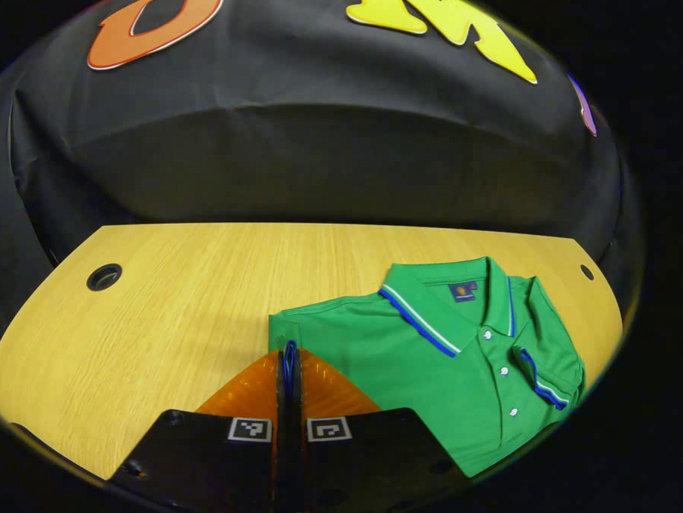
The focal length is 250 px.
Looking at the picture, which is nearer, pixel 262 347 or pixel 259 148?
pixel 262 347

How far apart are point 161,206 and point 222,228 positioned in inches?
4.72

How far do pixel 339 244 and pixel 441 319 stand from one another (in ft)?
0.507

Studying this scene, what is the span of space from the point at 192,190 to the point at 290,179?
0.143 m

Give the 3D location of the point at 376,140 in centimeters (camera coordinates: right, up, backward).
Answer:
(4.8, 15.6, -25.8)

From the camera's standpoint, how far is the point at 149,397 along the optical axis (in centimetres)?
10.0

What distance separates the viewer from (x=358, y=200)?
319mm

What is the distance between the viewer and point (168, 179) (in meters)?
0.259

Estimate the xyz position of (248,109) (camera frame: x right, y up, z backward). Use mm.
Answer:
(-96, 192, -214)

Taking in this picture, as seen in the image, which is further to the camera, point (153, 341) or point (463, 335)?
point (463, 335)

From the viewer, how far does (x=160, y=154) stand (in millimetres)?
229

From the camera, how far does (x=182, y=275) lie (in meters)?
0.215

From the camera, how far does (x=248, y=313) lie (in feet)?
0.616

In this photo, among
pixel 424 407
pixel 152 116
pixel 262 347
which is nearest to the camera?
pixel 424 407

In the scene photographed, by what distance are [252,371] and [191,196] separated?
29.6 centimetres

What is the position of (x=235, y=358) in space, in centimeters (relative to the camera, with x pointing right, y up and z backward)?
(-7.3, -8.6, -14.9)

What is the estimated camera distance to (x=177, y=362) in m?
0.133

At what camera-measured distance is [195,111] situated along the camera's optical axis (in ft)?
0.656

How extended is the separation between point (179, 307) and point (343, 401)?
17.4cm

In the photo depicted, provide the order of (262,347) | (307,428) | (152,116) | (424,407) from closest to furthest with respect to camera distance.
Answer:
(307,428), (424,407), (262,347), (152,116)

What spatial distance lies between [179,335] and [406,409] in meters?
0.175

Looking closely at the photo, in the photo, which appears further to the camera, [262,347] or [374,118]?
[374,118]

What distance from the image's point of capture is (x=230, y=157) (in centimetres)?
25.4
